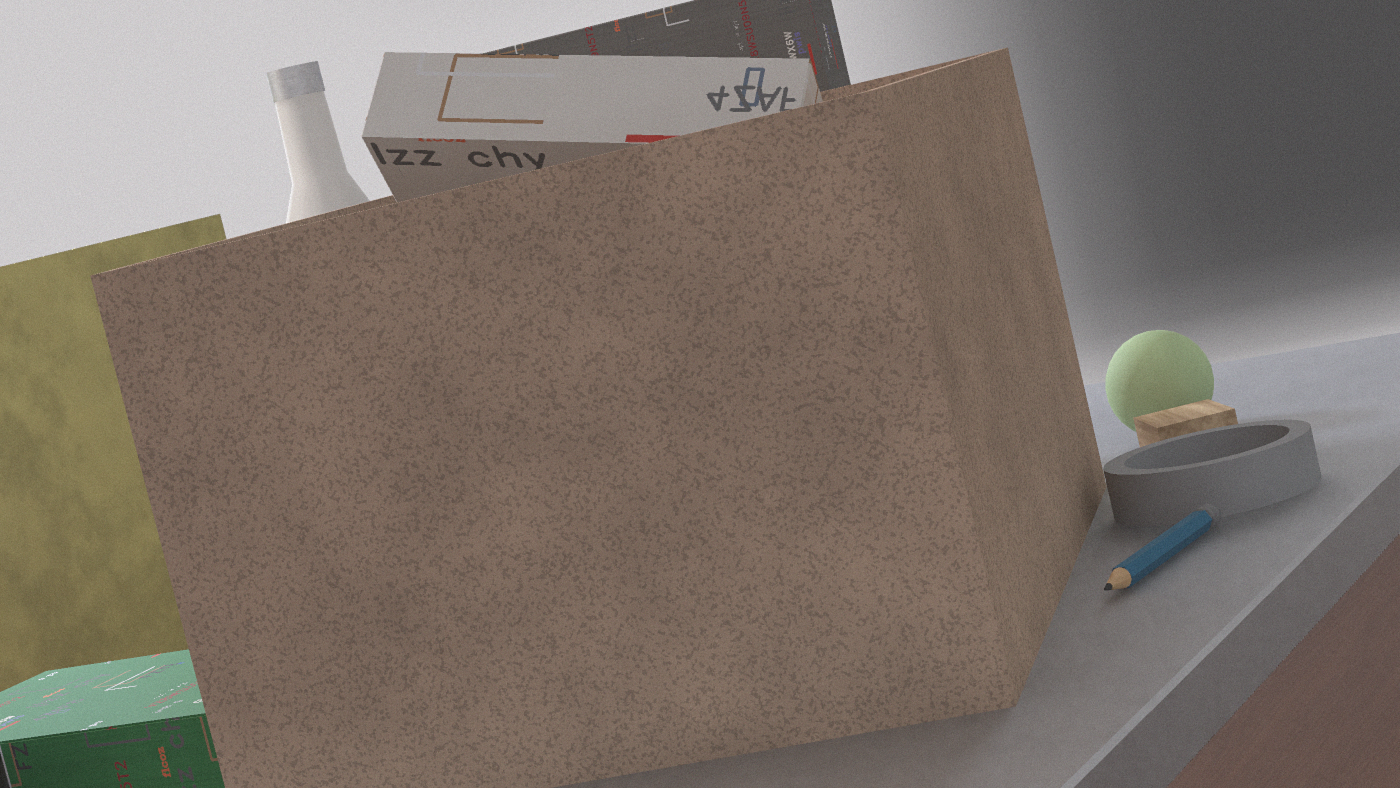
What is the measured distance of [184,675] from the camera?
122.5cm

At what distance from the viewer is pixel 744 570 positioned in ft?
3.160

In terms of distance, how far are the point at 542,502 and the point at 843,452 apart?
0.112 meters

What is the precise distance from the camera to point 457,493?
983 millimetres

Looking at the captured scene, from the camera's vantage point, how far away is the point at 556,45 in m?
1.471

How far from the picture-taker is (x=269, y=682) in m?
1.011

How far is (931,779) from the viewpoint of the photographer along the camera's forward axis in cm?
88.1

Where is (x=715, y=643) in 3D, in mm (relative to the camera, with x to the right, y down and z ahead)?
(6, 89, 970)

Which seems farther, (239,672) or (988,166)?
(988,166)

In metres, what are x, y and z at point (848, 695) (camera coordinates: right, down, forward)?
(0.053, 0.107, 0.962)

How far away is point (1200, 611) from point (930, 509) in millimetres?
141

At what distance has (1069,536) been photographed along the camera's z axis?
1169mm

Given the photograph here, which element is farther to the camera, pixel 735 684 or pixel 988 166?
pixel 988 166

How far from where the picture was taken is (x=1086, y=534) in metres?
1.224

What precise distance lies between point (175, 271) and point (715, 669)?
245mm

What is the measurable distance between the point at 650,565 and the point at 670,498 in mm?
26

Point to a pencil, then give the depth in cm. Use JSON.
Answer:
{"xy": [1163, 547], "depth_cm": 112.2}

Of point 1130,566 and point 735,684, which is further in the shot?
point 1130,566
